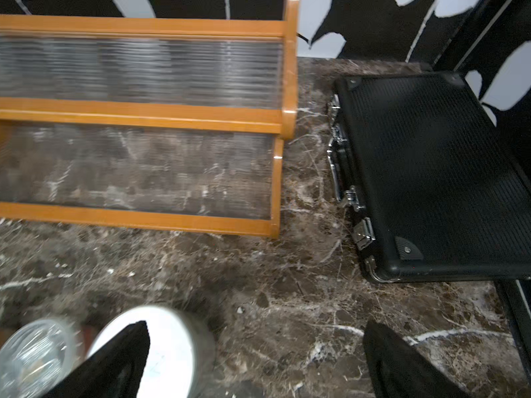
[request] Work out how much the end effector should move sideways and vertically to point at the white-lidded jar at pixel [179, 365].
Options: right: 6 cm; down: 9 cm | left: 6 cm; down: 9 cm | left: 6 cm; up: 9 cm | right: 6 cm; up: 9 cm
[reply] left: 6 cm; down: 9 cm
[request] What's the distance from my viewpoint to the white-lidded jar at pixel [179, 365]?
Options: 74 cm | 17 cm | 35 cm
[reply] 17 cm
